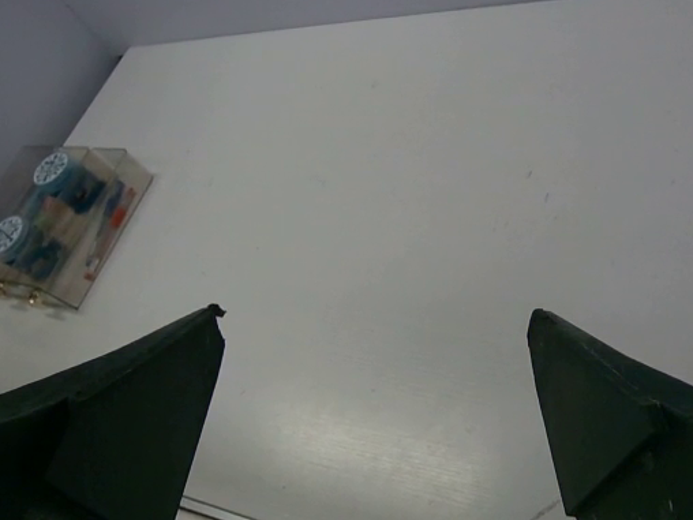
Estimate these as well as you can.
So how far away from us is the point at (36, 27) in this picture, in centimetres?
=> 96.7cm
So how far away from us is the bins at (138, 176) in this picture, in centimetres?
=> 82.2cm
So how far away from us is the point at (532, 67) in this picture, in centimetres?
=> 64.5cm
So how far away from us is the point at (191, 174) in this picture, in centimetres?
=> 79.3cm
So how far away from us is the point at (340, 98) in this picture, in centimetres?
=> 75.2cm
